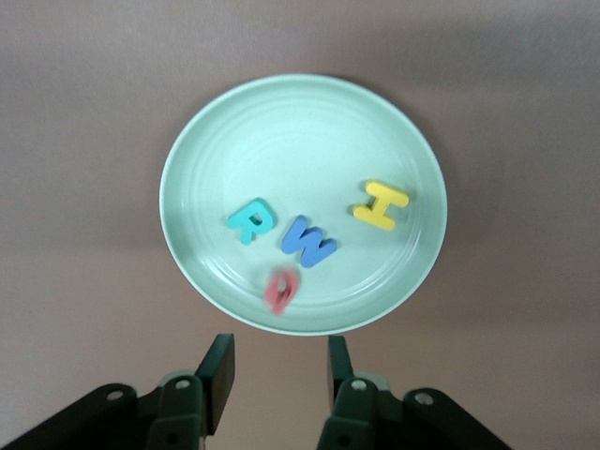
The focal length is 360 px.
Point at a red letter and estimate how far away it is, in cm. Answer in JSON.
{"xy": [282, 291], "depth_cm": 30.2}
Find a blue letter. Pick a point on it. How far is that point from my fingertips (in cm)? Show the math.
Where the fingertips would meet: pixel (280, 366), depth ≈ 16.4 cm
Blue letter: pixel (307, 242), depth ≈ 28.0 cm
Ahead = object depth − fingertip depth = 28.0 − 16.4 = 11.6 cm
Right of the fingertips ≈ 1.4 cm
Down from the fingertips ≈ -5.2 cm
Distance = √(ahead² + right² + down²) = √(11.6² + 1.4² + (-5.2)²) = 12.8 cm
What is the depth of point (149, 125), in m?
0.256
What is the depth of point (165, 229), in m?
0.262
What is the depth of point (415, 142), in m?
0.227
